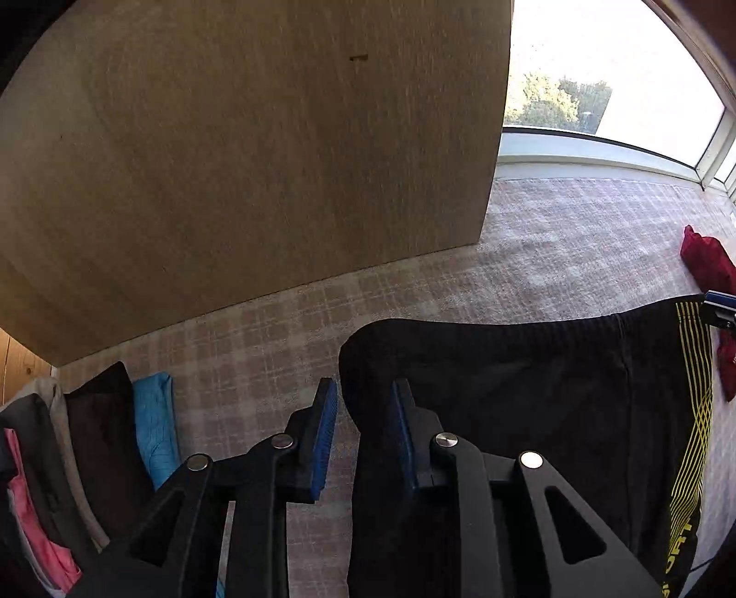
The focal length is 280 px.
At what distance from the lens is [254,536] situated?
42 millimetres

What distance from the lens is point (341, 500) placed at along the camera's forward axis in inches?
6.48

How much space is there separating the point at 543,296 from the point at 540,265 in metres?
0.033

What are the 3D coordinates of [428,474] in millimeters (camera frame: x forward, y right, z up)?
(67, 18, -46)

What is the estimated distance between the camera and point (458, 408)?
0.186 meters

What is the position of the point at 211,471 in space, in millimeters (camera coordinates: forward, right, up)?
(63, -44, -46)

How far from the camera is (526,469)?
60 mm

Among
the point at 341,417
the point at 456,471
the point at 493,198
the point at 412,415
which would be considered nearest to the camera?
the point at 456,471

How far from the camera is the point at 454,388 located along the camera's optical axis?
0.192m

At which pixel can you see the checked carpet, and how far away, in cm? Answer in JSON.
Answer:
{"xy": [285, 331], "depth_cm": 21.9}

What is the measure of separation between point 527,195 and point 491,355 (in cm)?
19.7

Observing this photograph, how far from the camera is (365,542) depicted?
13.8 centimetres

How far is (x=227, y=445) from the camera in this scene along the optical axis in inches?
7.25

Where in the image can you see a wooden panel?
(229, 161)

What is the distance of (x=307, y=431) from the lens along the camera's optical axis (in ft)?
0.280

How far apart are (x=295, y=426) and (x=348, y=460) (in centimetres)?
11.0

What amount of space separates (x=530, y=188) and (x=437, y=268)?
0.175 metres

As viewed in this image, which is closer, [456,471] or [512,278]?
[456,471]

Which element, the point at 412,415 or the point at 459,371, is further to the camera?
the point at 459,371
